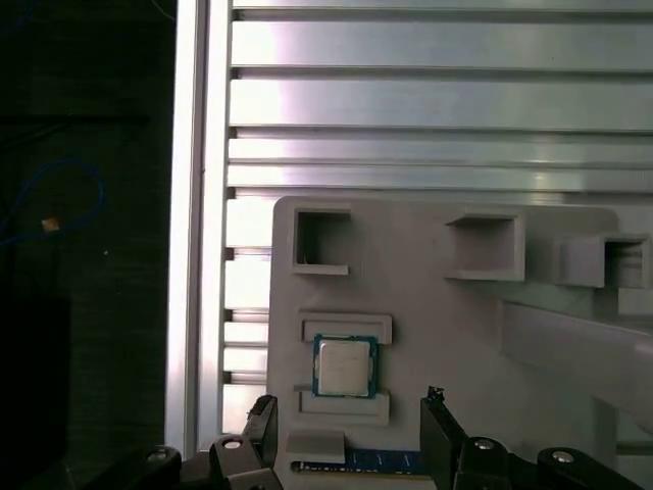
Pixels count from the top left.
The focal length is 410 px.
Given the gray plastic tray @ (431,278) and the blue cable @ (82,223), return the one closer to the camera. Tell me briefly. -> The gray plastic tray.
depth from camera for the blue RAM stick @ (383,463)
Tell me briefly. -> Roughly 23.5 cm from the viewpoint.
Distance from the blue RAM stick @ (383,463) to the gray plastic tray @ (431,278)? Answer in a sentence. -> I get 11.4 cm.
